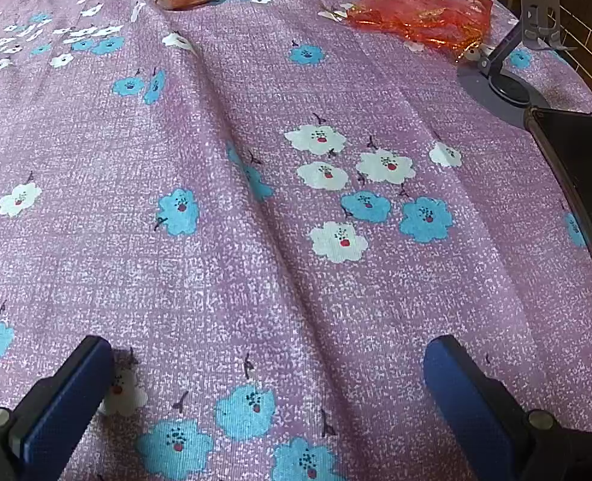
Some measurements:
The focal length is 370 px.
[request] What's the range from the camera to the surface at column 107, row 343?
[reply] 100 mm
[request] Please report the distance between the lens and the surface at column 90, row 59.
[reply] 218 mm
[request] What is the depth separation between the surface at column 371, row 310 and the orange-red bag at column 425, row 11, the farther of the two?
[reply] 134 mm
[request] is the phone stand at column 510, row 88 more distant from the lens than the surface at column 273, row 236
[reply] yes
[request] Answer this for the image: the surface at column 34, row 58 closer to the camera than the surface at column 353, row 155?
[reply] no
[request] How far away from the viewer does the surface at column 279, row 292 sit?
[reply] 125 mm
